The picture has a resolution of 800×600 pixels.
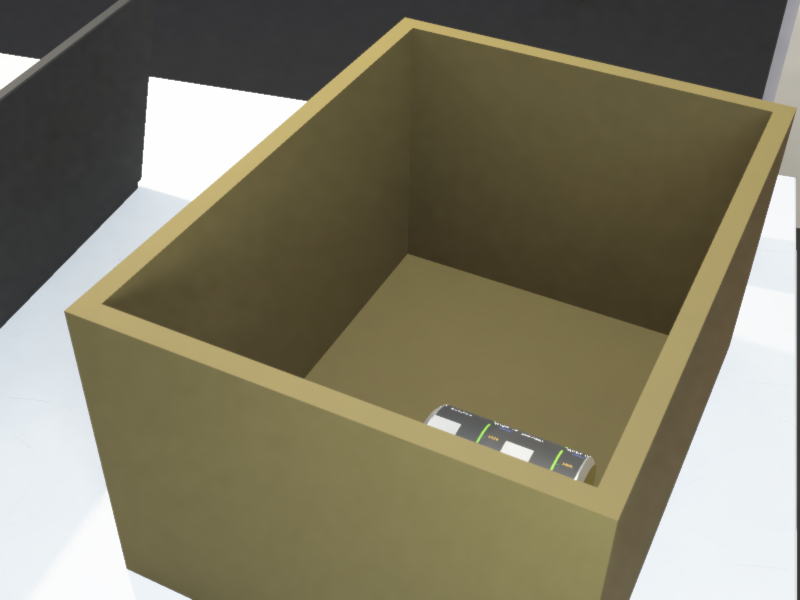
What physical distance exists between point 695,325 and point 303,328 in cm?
33.6

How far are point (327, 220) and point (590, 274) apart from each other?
233 millimetres

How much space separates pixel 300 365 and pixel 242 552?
0.224 metres

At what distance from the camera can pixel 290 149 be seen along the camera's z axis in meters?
0.703

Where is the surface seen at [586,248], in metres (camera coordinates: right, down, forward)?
(0.151, -0.042, 0.868)

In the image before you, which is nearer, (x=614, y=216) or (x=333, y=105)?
(x=333, y=105)

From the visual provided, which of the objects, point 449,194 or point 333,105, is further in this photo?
point 449,194

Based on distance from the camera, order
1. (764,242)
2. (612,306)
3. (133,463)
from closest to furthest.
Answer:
(133,463) < (612,306) < (764,242)

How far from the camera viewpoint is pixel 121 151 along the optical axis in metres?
0.967

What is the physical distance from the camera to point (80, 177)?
908mm

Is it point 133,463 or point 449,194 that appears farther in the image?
point 449,194

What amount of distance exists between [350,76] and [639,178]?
0.230m

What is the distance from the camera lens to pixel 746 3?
2.939 meters

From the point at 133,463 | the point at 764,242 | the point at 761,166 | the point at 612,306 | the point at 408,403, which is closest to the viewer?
the point at 133,463

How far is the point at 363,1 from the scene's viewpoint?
9.559 ft

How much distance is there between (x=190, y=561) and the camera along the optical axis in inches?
25.75

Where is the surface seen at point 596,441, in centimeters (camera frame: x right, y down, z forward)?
(14.4, 10.4, 78.9)

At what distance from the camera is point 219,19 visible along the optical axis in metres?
2.815

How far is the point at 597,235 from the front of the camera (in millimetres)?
856

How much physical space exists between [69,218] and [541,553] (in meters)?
0.580

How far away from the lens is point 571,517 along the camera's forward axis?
1.546 feet

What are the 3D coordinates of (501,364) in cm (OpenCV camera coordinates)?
(8.0, 5.1, 85.1)

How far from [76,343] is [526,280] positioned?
1.462 feet
